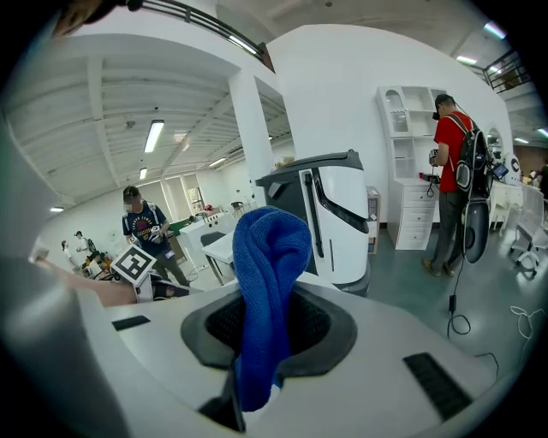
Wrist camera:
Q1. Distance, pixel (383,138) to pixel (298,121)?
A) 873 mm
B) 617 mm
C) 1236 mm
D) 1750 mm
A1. C

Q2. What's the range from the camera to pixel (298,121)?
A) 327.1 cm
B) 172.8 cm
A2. B

